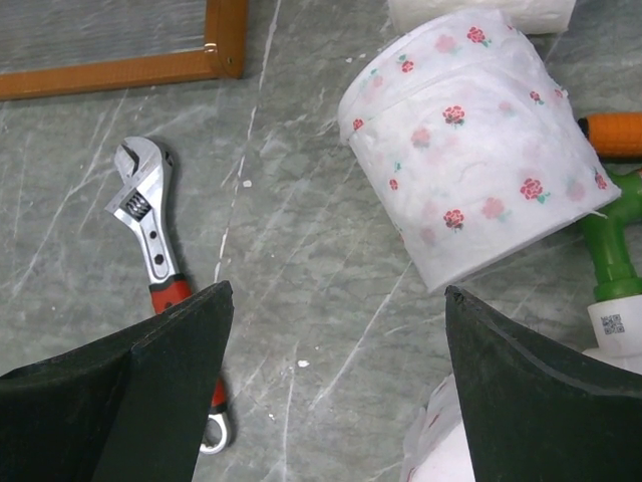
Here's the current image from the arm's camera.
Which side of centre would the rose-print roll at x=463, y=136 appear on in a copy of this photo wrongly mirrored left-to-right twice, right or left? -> Right
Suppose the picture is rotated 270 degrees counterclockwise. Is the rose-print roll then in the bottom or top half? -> Bottom
